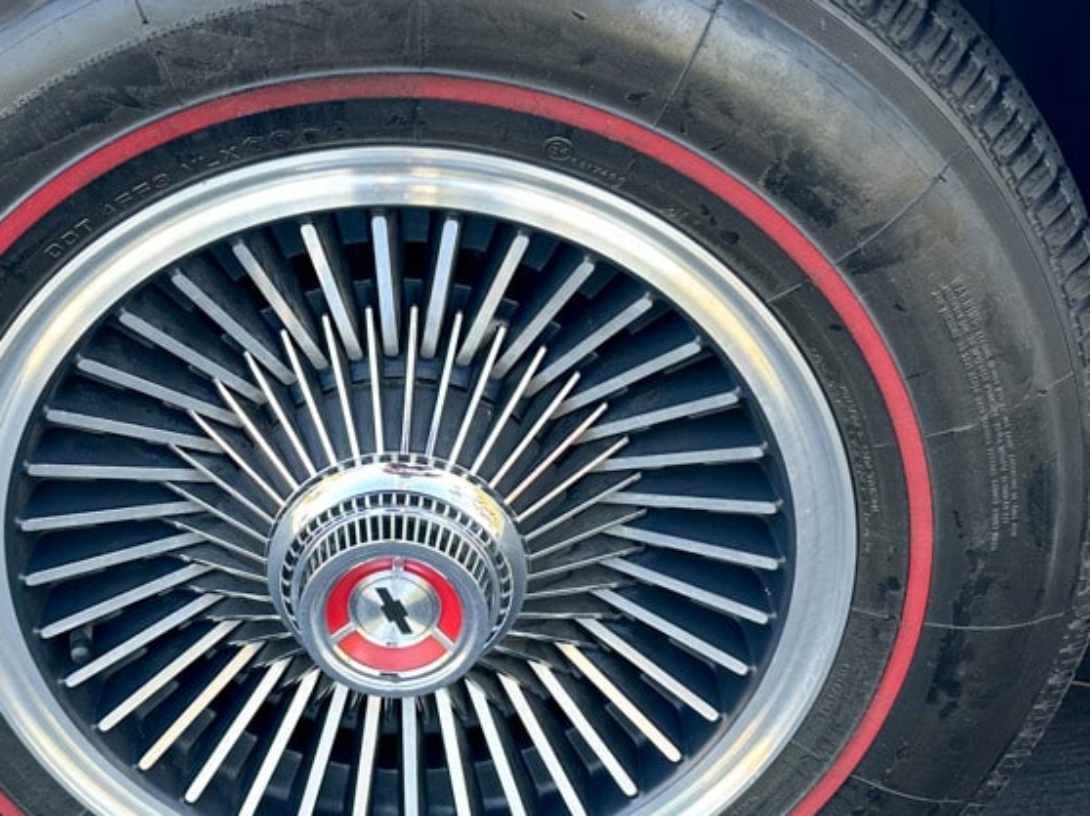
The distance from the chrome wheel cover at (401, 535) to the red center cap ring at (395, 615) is 4.2 cm.
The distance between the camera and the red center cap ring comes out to 105.4 cm.
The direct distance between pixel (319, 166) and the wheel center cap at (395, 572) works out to 19.8 cm.
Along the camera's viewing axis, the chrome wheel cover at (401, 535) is 103.9 cm out.
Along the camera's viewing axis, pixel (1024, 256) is 96.3 cm out.
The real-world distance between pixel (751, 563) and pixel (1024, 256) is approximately 19.3 cm.
